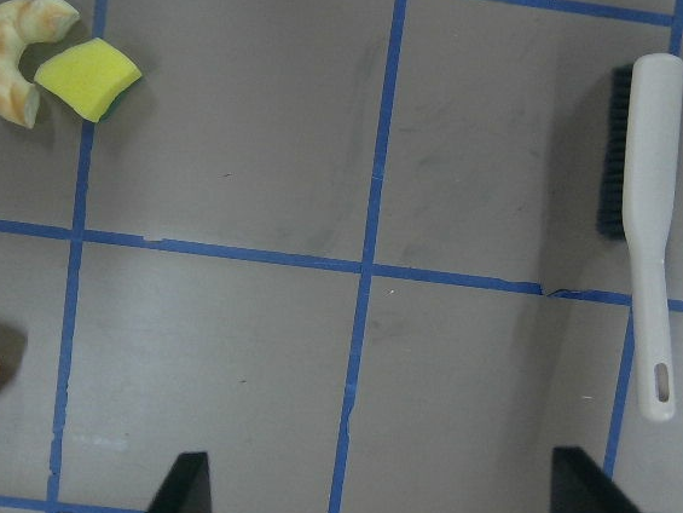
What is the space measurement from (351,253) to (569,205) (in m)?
0.19

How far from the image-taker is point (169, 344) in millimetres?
478

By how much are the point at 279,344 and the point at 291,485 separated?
0.414 feet

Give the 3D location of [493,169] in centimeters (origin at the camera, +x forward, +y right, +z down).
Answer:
(47.6, 13.0, -7.4)

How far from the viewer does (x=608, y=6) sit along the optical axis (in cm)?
47.0

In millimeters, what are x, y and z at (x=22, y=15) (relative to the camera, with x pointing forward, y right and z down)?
(426, -245, -186)

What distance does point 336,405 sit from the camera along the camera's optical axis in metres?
0.49

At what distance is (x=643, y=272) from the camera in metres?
0.43

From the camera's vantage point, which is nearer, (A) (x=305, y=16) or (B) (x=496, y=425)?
(A) (x=305, y=16)

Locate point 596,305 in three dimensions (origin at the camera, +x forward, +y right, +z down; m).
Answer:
(0.488, 0.223, 0.043)

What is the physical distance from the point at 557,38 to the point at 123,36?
0.36 metres

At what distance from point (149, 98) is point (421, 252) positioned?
0.26m

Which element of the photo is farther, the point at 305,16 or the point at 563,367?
the point at 563,367

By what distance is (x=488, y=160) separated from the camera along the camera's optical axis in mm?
475

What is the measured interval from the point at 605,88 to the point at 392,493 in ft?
1.30

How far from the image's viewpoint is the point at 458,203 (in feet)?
1.57

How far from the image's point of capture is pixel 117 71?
1.451 feet

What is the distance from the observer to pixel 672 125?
0.44m

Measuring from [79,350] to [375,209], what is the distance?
279mm

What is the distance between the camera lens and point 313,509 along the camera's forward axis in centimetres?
49.2
